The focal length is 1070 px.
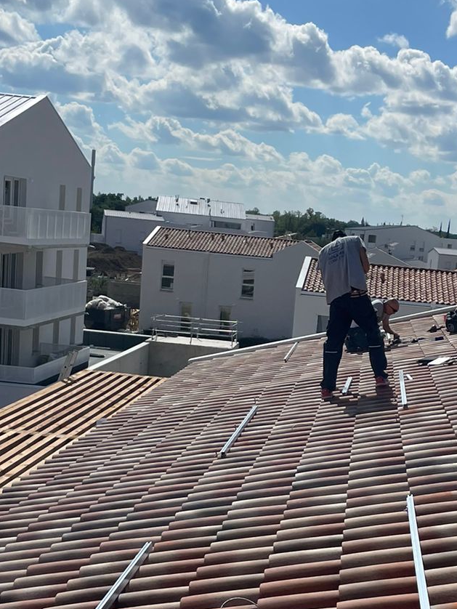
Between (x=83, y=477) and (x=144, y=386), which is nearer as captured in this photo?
(x=83, y=477)

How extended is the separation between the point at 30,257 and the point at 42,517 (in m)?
31.2

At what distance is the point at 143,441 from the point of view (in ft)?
44.9

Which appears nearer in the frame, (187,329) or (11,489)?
(11,489)

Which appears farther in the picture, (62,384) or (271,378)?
(62,384)

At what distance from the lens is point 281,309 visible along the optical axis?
62.8 m

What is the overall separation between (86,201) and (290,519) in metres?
39.8

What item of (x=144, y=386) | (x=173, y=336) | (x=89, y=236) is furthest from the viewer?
(x=173, y=336)

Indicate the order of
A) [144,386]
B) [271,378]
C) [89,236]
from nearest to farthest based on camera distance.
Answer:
[271,378] < [144,386] < [89,236]

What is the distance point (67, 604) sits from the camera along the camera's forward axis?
714cm

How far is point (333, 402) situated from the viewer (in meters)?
13.1

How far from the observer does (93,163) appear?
150ft

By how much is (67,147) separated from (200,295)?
21212mm

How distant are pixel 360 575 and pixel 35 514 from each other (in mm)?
4971

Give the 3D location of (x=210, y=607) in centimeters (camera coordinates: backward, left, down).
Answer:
(-645, 12, 186)

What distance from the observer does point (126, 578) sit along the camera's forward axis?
7277 mm

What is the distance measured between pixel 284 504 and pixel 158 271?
2216 inches

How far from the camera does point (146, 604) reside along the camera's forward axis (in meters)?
6.80

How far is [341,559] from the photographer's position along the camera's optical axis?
6807 mm

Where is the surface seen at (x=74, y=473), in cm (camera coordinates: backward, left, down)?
(-1250, 179, 197)

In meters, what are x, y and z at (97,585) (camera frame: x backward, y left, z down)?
(-7.41, 0.92, 1.96)

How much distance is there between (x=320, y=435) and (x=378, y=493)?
112 inches

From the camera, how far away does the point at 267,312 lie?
6325 centimetres
